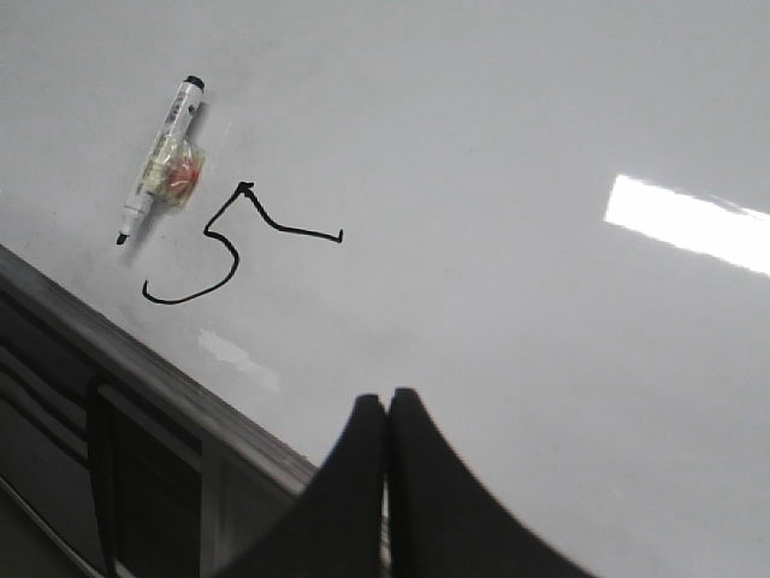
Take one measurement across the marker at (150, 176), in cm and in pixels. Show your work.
Real size ~ 13.2 cm
Edges: (119, 243), (198, 78)
Size in pixels = sqrt((198 - 119)**2 + (243 - 78)**2) = 183 px
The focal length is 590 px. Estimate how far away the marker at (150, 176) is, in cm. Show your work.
Depth = focal length * real size / size in pixels = 590 * 13.2 / 183 = 42.6 cm
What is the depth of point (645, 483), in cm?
27.3
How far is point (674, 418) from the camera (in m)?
0.28
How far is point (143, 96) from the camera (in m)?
0.46
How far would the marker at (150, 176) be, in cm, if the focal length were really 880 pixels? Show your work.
Depth = focal length * real size / size in pixels = 880 * 13.2 / 183 = 63.5 cm
